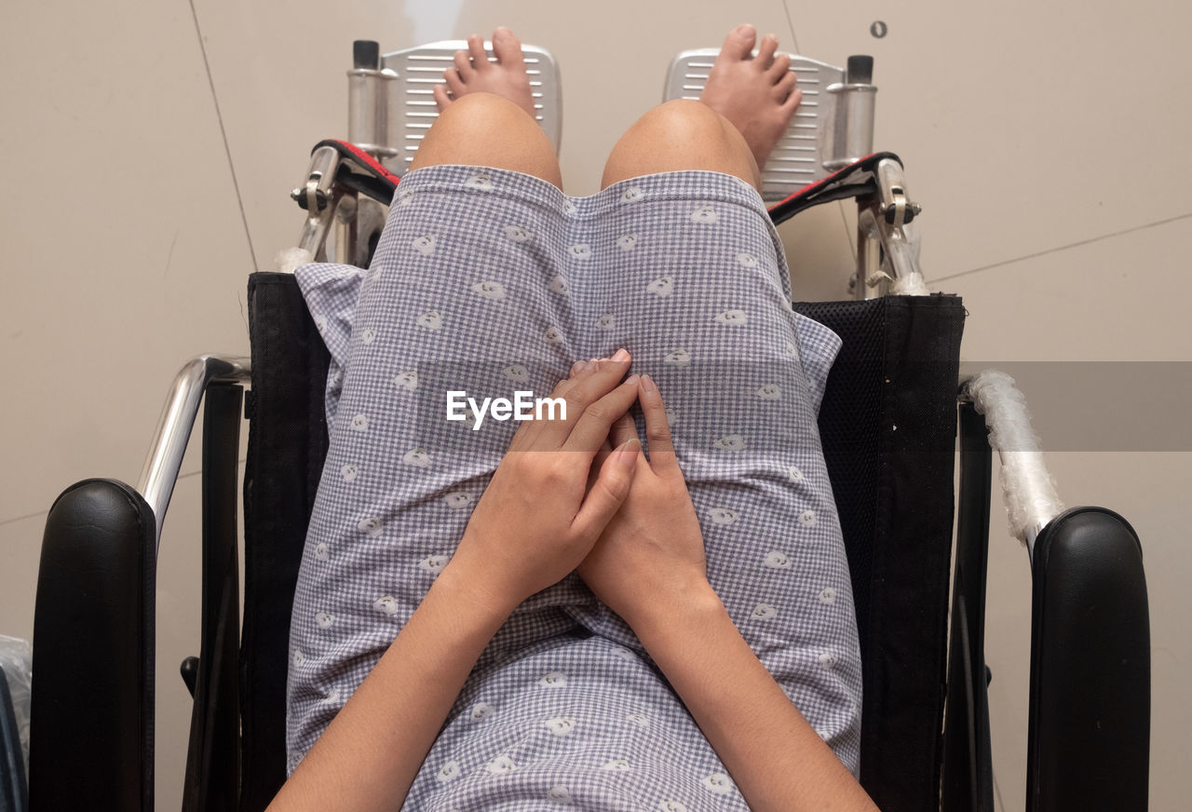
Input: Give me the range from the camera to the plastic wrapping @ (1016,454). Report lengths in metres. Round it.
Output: 0.87
